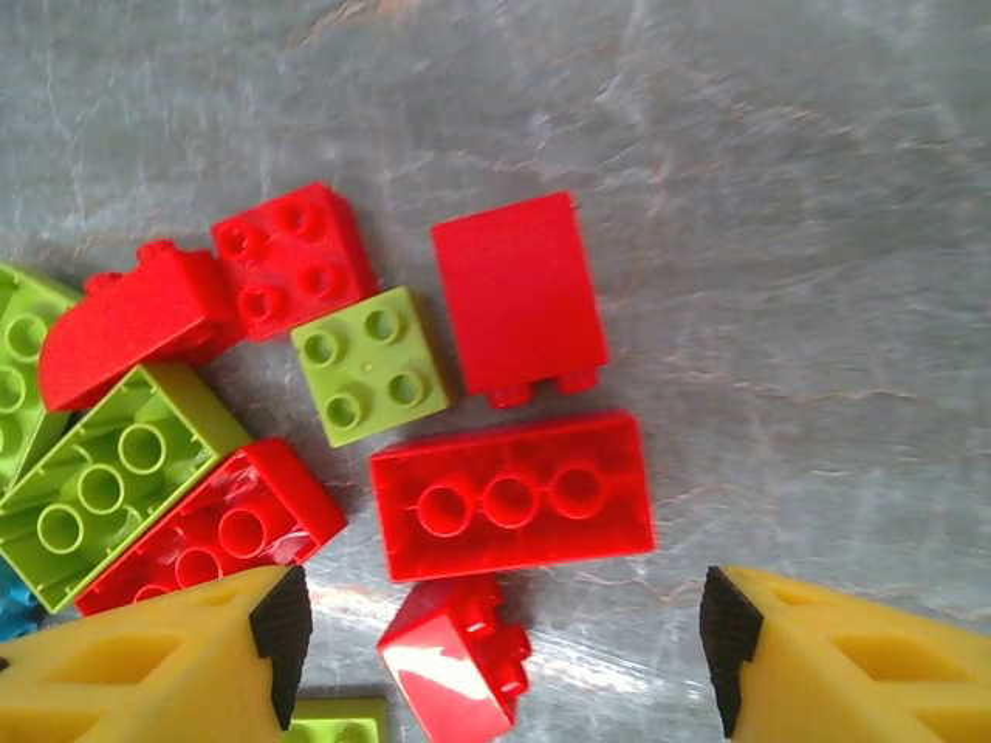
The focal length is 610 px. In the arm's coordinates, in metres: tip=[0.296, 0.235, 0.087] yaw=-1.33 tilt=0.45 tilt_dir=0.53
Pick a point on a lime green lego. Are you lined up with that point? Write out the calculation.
Lime green lego: at (160, 432)
Where the gripper would land: (533, 510)
Offset right in the picture ≈ -0.093 m
Offset up in the picture ≈ 0.018 m
Picture right, in the arm's axes = (cos(yaw), sin(yaw)) = (cos(-1.33), sin(-1.33)) = (0.238, -0.971)
Picture up, in the arm's axes = (-sin(yaw), cos(yaw)) = (0.971, 0.238)
Move = offset right × picture right + offset up × picture up = -0.093 × (0.238, -0.971) + 0.018 × (0.971, 0.238) = (-0.005, 0.095) m
New position = tip + move = (0.296, 0.235) + (-0.005, 0.095) = (0.291, 0.330) m
Distance to move = √((-0.005)² + 0.095²) = 0.095 m
Lined up (within 0.02 m)? 0.095 ≥ 0.02, so no
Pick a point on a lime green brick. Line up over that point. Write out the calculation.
Lime green brick: at (342, 720)
Where the gripper would land: (533, 510)
Offset right in the picture ≈ -0.052 m
Offset up in the picture ≈ -0.062 m
Picture right, in the arm's axes = (cos(yaw), sin(yaw)) = (cos(-1.33), sin(-1.33)) = (0.238, -0.971)
Picture up, in the arm's axes = (-sin(yaw), cos(yaw)) = (0.971, 0.238)
Move = offset right × picture right + offset up × picture up = -0.052 × (0.238, -0.971) + (-0.062) × (0.971, 0.238) = (-0.073, 0.036) m
New position = tip + move = (0.296, 0.235) + (-0.073, 0.036) = (0.223, 0.271) m
Distance to move = √((-0.073)² + 0.036²) = 0.081 m
Lined up to begin with (within 0.02 m)? 0.081 ≥ 0.02, so no
